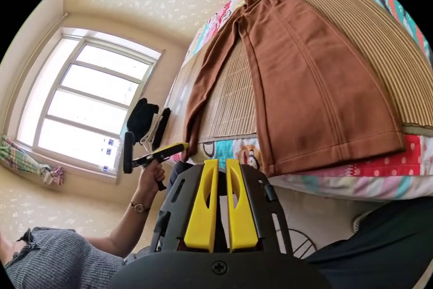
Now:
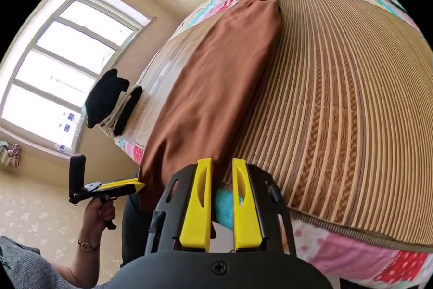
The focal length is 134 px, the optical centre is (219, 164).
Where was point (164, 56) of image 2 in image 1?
[182, 81]
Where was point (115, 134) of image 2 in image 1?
[153, 147]
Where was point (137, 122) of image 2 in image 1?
[171, 132]
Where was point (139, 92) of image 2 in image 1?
[168, 112]
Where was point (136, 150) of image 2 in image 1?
hidden
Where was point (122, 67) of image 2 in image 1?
[149, 96]
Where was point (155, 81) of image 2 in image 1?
[178, 103]
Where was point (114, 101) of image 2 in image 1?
[149, 122]
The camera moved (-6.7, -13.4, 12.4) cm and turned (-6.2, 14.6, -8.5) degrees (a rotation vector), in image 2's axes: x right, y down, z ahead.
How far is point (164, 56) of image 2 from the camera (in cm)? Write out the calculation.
In image 1: (182, 81)
Lens distortion: too large to triangulate
Depth by eye ~ 66.3 cm
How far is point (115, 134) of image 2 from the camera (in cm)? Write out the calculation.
In image 1: (153, 147)
Lens distortion: too large to triangulate
Depth by eye ~ 67.8 cm
